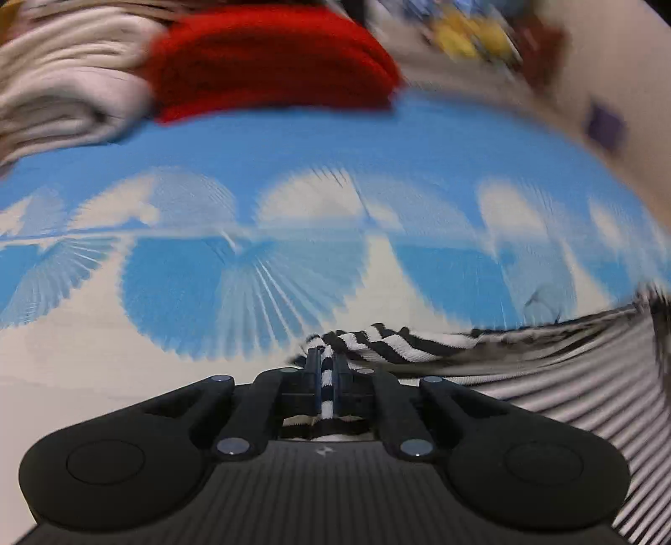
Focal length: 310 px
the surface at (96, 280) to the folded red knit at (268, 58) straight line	52.4 cm
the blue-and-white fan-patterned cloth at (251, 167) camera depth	46.1 cm
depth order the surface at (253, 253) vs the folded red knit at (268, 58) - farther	The folded red knit at (268, 58)
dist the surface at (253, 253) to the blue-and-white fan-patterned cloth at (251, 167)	20.3 cm
